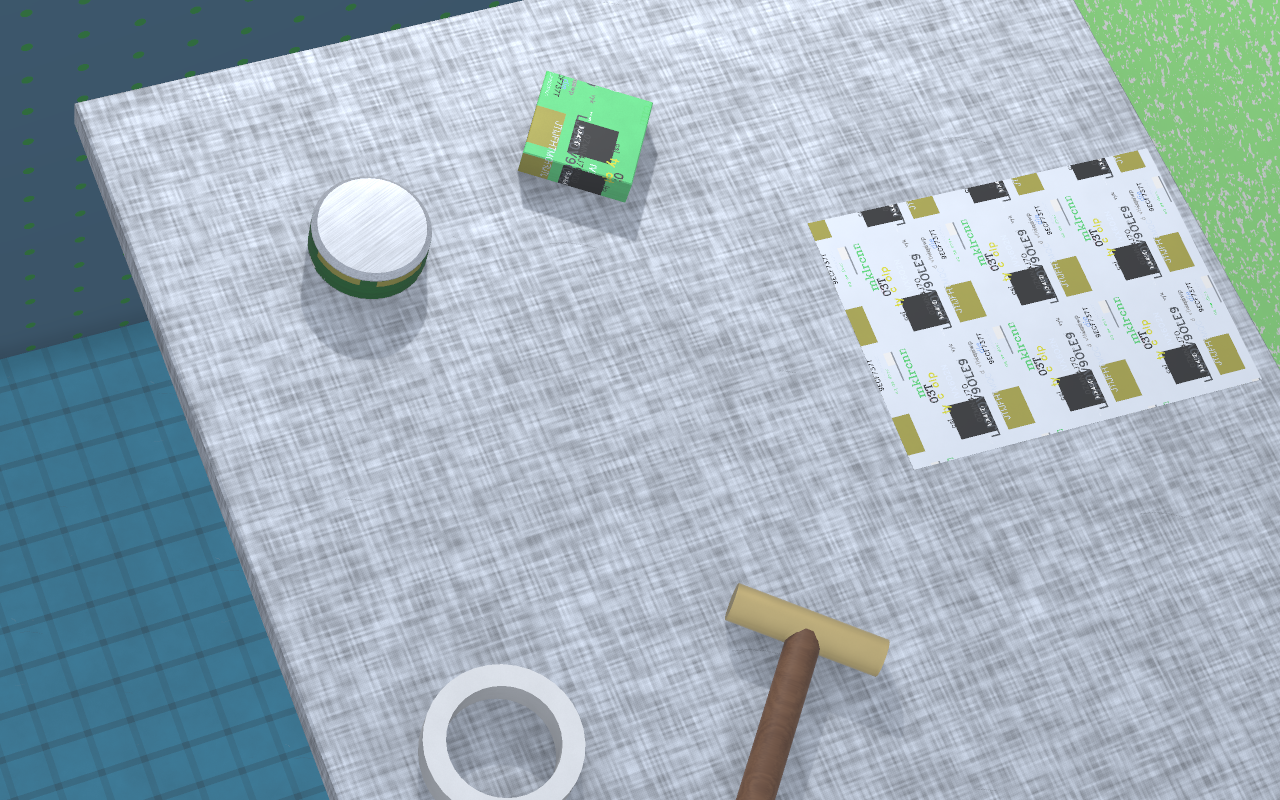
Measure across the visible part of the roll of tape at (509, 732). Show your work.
Physical span: about 10.6 cm
Edges: (421, 732), (583, 732)
Apparent span = 583 - 421 = 162 px
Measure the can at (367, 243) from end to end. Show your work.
Physical span: about 8.7 cm
Edges: (354, 296), (383, 179)
Apparent span = sqrt((383 - 354)^2 + (296 - 179)^2) = 121 px
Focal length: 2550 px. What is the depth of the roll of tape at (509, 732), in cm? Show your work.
Depth = focal length * physical span / apparent span = 2550 * 10.6 / 162 = 166.9 cm
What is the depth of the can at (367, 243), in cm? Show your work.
Depth = focal length * physical span / apparent span = 2550 * 8.7 / 121 = 183.3 cm
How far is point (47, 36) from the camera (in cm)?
221.4
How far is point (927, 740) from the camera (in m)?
1.73
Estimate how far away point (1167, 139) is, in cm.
211.8
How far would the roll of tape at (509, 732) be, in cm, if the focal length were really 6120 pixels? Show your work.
Depth = focal length * physical span / apparent span = 6120 * 10.6 / 162 = 400.4 cm
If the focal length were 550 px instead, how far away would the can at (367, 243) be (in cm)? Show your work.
Depth = focal length * physical span / apparent span = 550 * 8.7 / 121 = 39.5 cm
